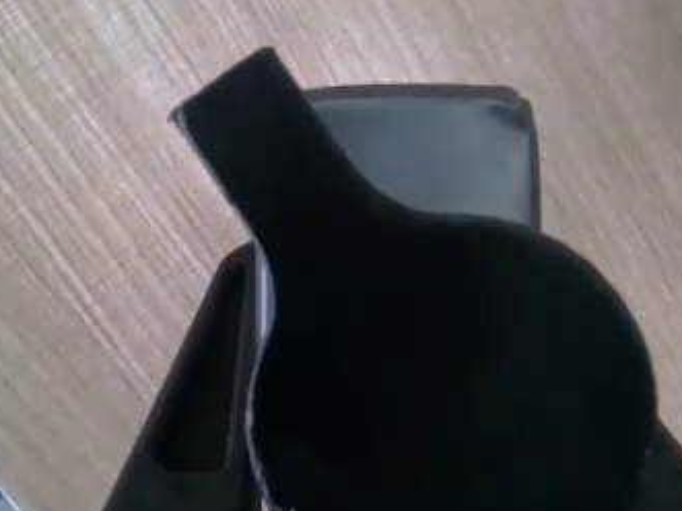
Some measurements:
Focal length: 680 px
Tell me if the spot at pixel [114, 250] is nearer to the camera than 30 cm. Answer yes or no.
Yes.

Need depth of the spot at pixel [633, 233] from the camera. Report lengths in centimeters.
Its depth is about 25.5 cm.

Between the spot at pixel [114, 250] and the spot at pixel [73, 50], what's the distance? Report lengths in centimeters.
6.5 cm or so.

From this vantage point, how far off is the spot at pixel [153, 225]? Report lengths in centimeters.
I'd estimate 22.4 cm.

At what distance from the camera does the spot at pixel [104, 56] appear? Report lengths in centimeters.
The depth is 21.7 cm.

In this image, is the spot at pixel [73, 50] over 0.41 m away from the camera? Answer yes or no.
No.

